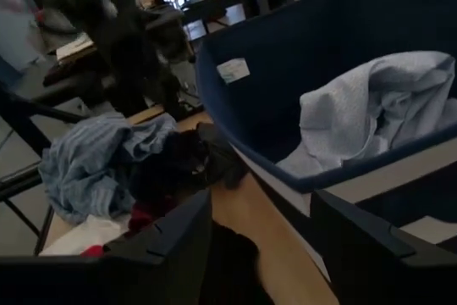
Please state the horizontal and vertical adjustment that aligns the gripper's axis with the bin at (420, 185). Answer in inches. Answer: Shift 4in to the right and 1in down.
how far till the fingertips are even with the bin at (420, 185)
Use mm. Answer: 66mm along the approach axis.
